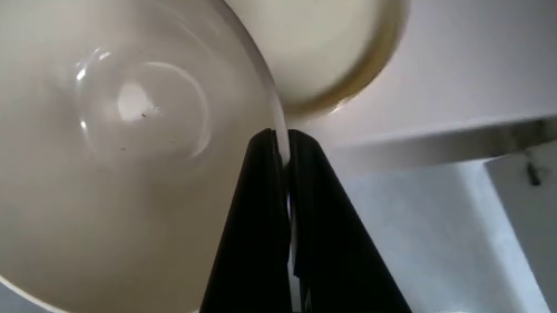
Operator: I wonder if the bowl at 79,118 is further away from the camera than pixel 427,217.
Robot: No
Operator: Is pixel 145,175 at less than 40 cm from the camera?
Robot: Yes
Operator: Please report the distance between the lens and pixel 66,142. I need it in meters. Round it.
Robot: 0.20 m
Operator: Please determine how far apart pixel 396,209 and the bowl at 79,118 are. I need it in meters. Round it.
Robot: 0.57 m
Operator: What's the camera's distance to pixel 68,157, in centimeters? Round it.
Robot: 20 cm
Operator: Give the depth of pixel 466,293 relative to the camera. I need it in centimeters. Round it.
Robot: 62 cm
